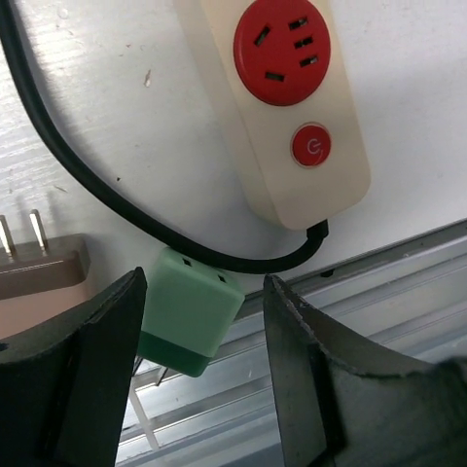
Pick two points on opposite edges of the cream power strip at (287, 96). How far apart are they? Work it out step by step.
Physical size ≈ 5.1 cm
Edge pixels: (220, 122), (346, 75)
Apparent size = sqrt((346 - 220)^2 + (122 - 75)^2) = 134 px
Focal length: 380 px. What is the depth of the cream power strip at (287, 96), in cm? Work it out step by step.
Distance = focal length * physical size / apparent size = 380 * 5.1 / 134 = 14.5 cm
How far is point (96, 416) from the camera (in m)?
0.094
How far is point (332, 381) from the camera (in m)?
0.062
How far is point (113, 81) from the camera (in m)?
0.153
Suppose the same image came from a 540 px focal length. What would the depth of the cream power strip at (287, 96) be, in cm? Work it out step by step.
Distance = focal length * physical size / apparent size = 540 * 5.1 / 134 = 20.6 cm
